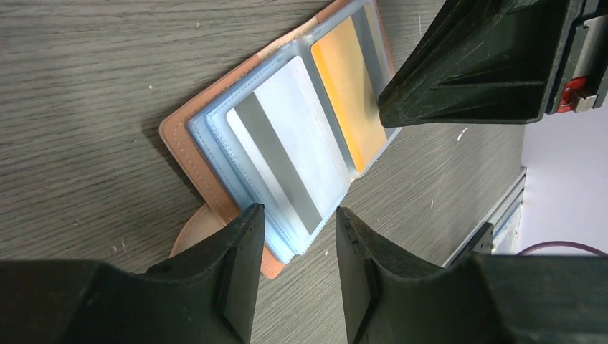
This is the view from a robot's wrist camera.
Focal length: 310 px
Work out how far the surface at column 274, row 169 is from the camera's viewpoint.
Approximately 14.8 centimetres.

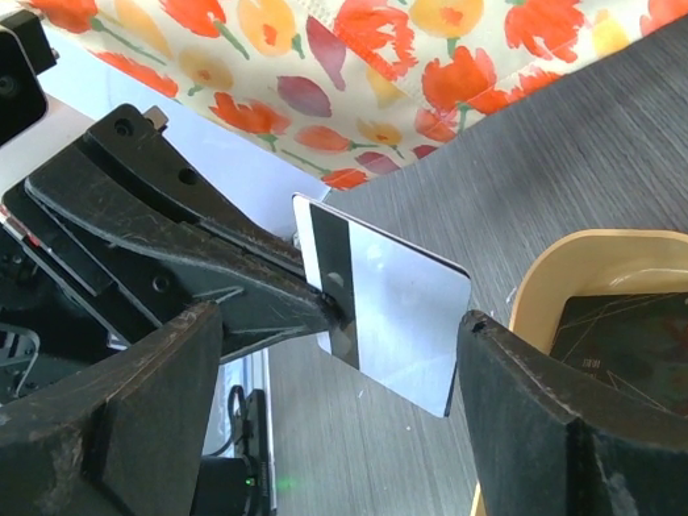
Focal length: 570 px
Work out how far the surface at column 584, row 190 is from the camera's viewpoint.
Approximately 28.7 centimetres.

